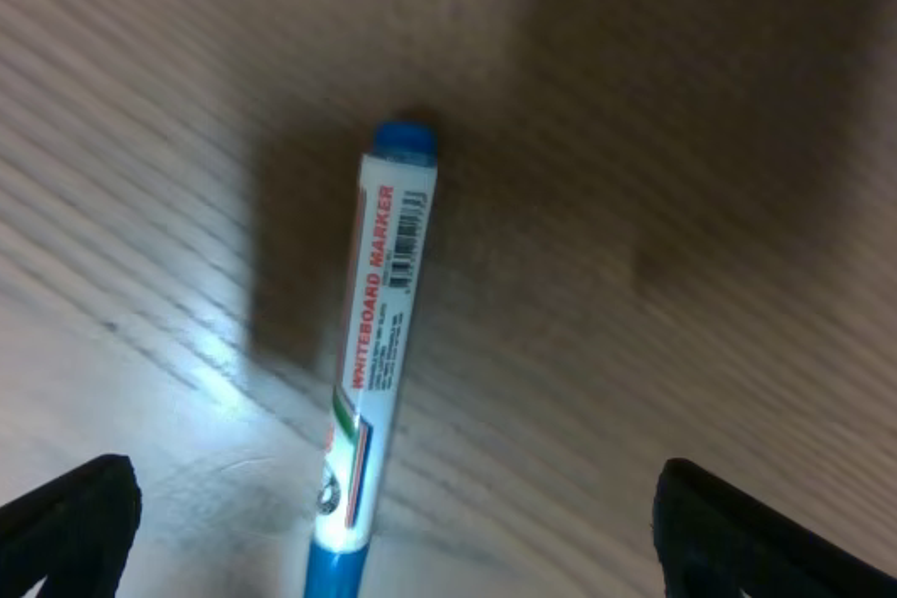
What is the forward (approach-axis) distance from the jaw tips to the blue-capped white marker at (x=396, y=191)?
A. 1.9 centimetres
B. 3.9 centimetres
B
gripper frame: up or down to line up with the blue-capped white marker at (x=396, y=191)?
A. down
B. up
B
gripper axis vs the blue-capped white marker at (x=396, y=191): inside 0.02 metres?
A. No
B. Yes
A
